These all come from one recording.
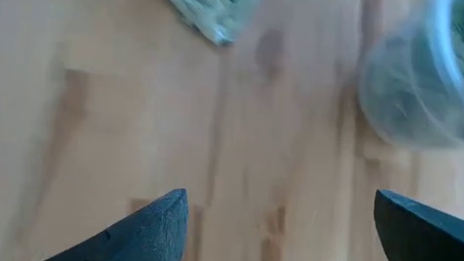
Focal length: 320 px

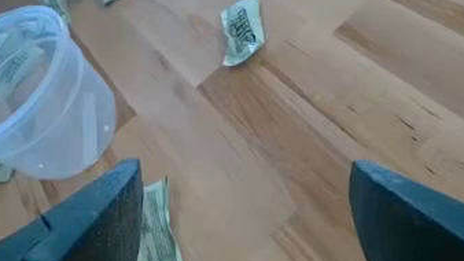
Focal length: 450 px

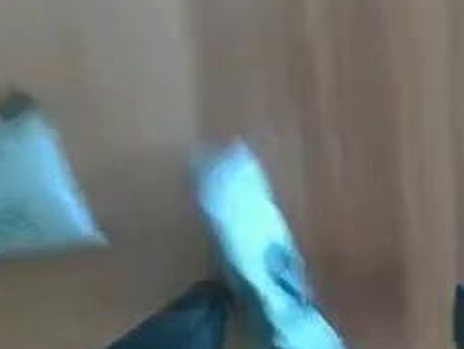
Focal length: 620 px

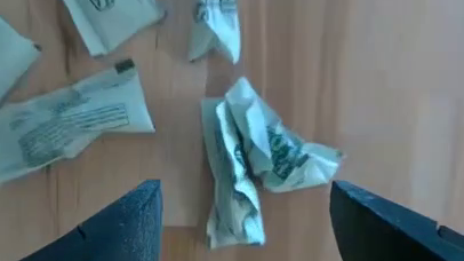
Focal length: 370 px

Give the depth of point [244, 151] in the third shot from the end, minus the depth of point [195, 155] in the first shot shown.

10 cm

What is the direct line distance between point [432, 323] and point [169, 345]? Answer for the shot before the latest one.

approx. 6 cm

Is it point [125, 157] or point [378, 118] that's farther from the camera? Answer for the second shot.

point [125, 157]

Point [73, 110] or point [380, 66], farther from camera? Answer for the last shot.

point [380, 66]

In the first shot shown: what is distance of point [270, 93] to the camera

approx. 20 cm

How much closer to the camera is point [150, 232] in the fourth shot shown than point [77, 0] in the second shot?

34 cm

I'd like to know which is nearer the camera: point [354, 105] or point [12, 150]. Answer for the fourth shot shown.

point [12, 150]

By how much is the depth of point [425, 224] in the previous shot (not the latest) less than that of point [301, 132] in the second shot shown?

16 cm

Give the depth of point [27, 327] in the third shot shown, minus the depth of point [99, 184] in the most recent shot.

-2 cm

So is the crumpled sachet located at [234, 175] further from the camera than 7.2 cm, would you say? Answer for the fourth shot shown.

yes

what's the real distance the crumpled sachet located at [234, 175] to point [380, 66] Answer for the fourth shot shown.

approx. 8 cm

